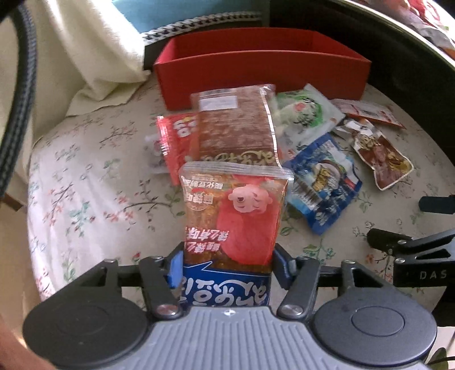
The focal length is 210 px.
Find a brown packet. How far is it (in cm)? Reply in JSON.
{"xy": [236, 125], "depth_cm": 17.2}
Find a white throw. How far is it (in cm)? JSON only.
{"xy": [85, 51], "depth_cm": 18.9}
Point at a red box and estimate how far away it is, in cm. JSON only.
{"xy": [262, 74], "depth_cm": 21.5}
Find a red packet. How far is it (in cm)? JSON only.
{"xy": [233, 216], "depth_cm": 12.0}
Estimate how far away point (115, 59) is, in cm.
21.6
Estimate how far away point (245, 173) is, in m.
0.117
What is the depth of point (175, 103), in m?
0.233
